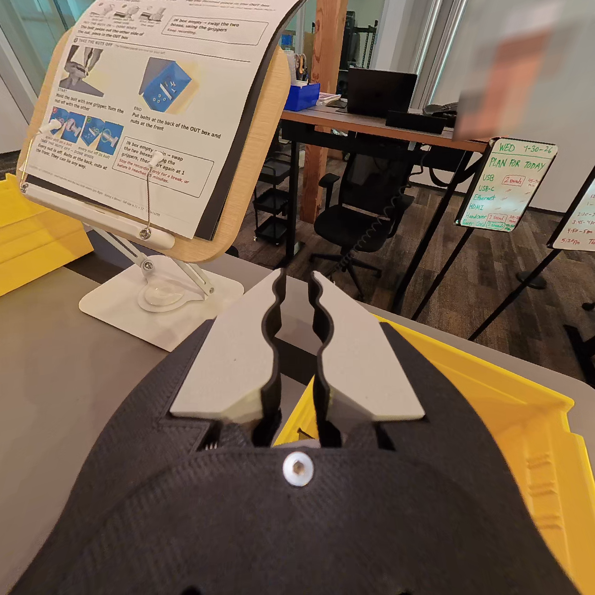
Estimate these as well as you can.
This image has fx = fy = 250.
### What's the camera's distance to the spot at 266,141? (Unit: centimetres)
24.3 centimetres.

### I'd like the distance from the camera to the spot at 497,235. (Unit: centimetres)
297.7 centimetres.

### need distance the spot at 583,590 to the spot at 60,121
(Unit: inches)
25.3 inches.

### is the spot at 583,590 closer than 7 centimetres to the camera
No.

